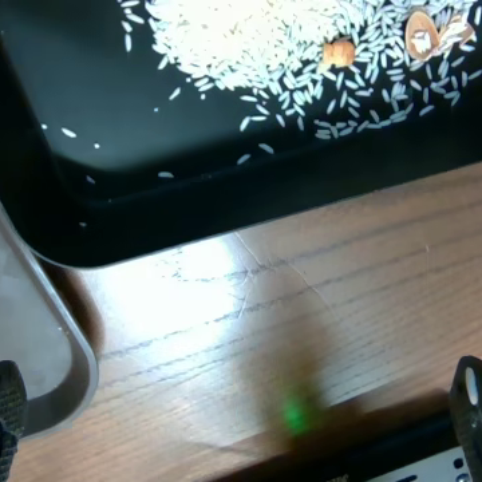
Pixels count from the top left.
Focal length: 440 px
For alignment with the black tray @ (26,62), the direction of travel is left.
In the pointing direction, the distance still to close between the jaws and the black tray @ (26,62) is eleven centimetres.
